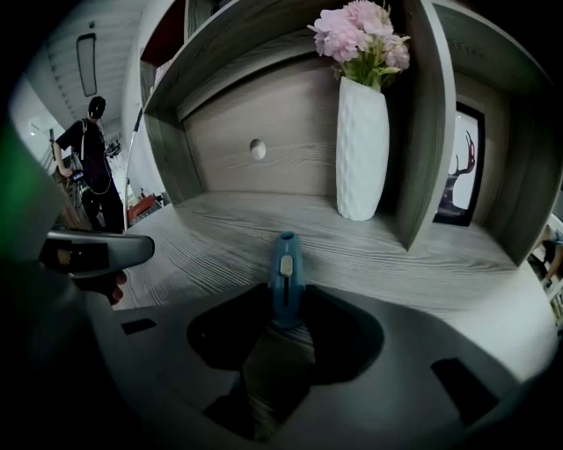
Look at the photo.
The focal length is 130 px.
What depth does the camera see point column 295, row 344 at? Approximately 7.5 centimeters.
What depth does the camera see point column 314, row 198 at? Approximately 27.1 centimeters.
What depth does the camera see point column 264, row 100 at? Approximately 21.9 centimeters.
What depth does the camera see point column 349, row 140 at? Approximately 13.9 centimeters.
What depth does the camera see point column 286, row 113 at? Approximately 22.0 centimeters.
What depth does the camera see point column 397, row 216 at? Approximately 17.2 centimeters.
